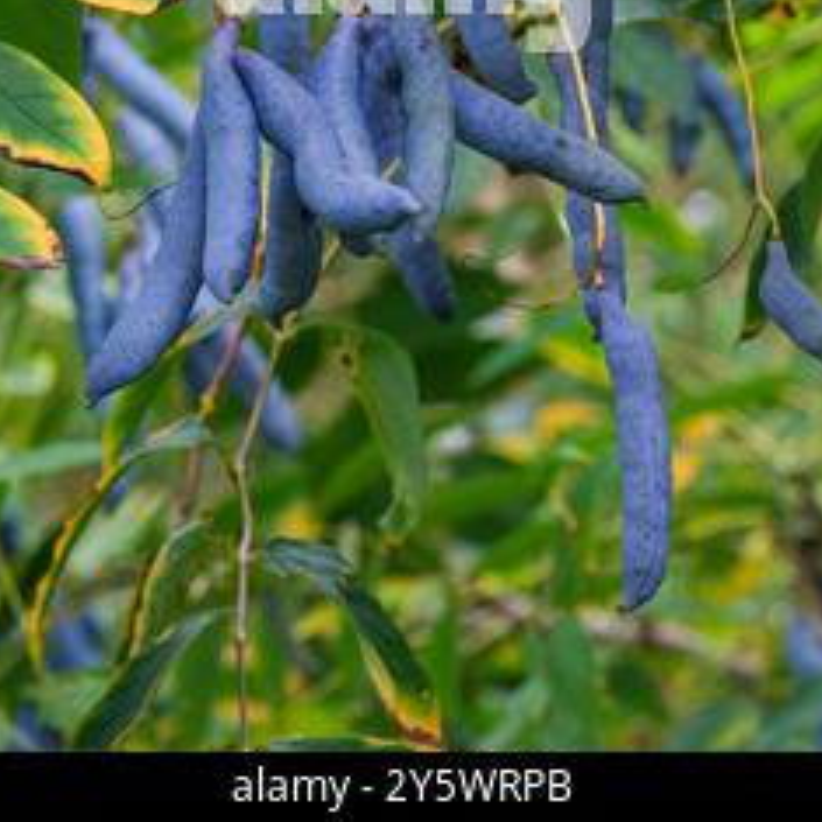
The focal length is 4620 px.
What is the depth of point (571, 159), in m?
1.33
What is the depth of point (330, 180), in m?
1.28
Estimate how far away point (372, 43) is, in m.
1.36
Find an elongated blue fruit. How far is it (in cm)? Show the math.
Location: (638, 449)
Edges: (613, 292), (648, 599)
Apparent span = √((648 - 613)² + (599 - 292)²) = 309 px
True span ≈ 9.1 cm
Depth = focal length × true span / apparent span = 4620 × 9.1 / 309 = 136.1 cm
